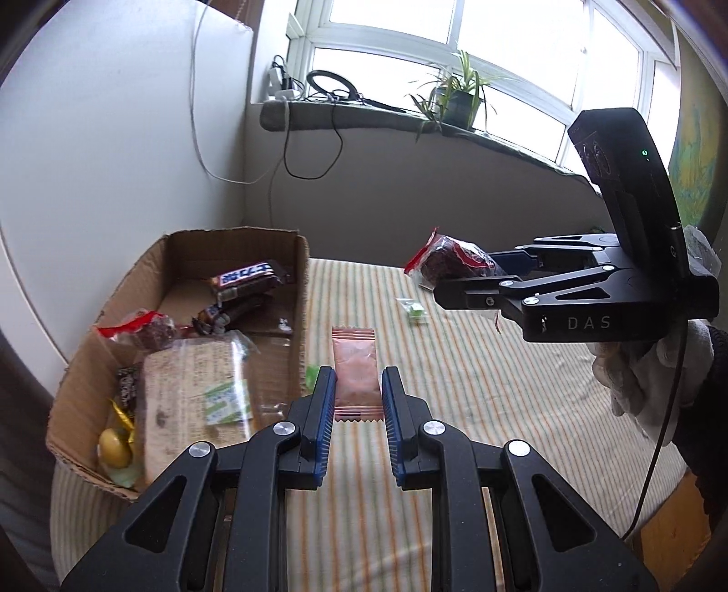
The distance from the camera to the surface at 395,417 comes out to 8.7 centimeters.
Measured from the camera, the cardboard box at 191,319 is 22.1 centimeters away.
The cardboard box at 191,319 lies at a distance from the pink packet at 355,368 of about 17.7 centimeters.
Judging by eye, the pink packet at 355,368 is 12.6 centimeters from the camera.
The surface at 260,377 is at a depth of 21.3 centimeters.
